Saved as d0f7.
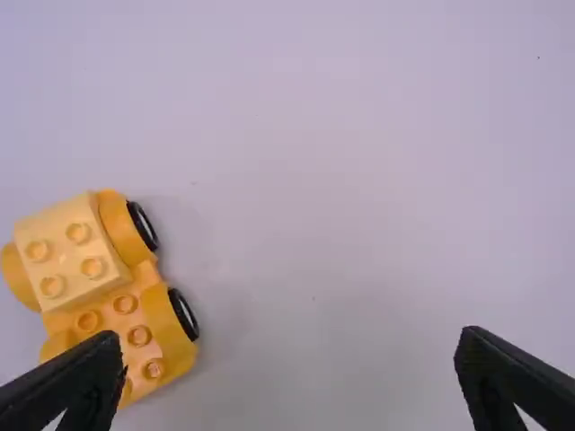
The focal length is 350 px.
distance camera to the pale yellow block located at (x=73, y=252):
14 cm
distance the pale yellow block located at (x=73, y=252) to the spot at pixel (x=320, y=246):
12 cm
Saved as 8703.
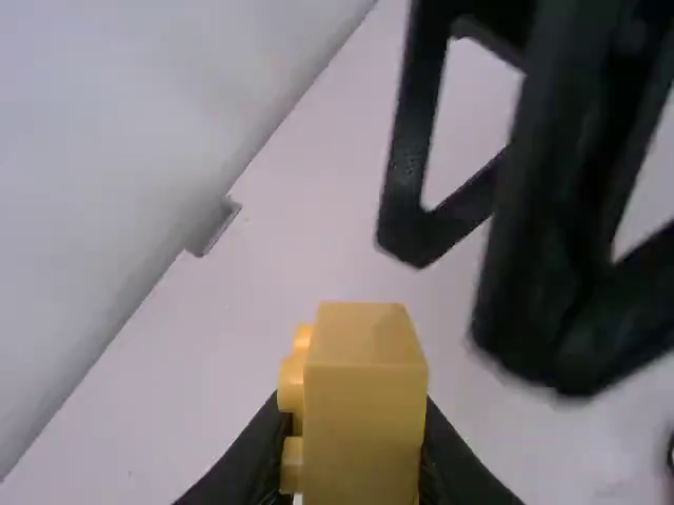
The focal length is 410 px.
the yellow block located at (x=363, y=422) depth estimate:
7 cm
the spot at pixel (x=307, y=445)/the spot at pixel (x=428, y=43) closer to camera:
the spot at pixel (x=307, y=445)
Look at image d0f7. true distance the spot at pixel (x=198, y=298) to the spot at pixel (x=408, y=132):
16 cm
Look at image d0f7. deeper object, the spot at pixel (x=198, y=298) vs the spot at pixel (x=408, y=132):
the spot at pixel (x=408, y=132)
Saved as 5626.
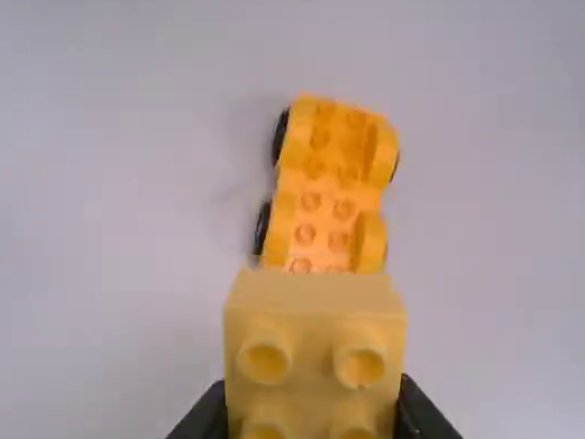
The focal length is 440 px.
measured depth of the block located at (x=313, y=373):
8 cm
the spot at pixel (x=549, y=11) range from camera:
29 cm
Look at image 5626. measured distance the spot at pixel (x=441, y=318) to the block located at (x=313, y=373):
17 cm
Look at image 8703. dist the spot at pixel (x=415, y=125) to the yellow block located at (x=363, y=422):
7 cm
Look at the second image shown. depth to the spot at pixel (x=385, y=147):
37 cm
